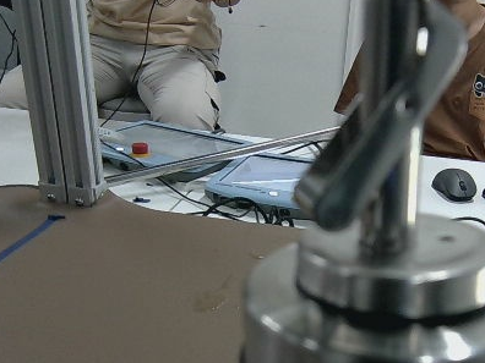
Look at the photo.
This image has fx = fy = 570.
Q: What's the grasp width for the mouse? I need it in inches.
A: 3.1 inches.
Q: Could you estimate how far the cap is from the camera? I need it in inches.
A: 7.6 inches.
